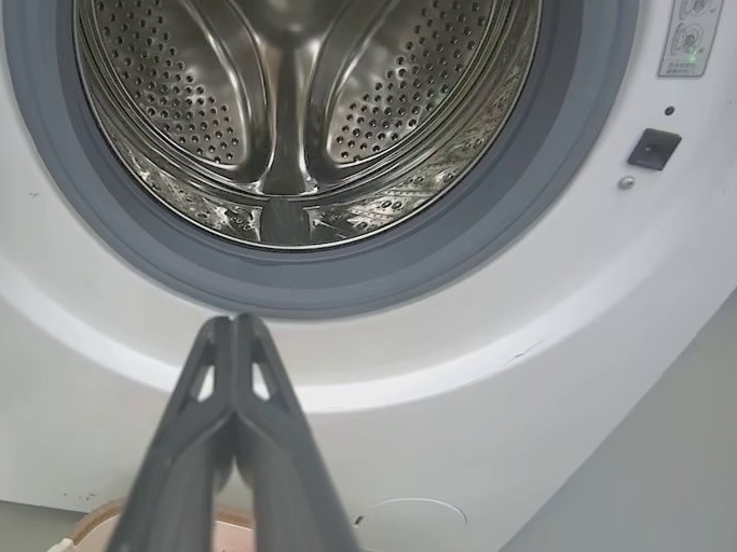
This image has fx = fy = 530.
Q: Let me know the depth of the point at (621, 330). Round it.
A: Roughly 41 centimeters
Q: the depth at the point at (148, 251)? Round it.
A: Roughly 35 centimeters
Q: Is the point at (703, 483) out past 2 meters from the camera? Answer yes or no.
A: No
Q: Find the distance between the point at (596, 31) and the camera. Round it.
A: Roughly 31 centimeters
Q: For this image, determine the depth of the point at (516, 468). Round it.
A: Roughly 50 centimeters
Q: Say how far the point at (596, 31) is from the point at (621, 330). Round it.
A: Roughly 20 centimeters
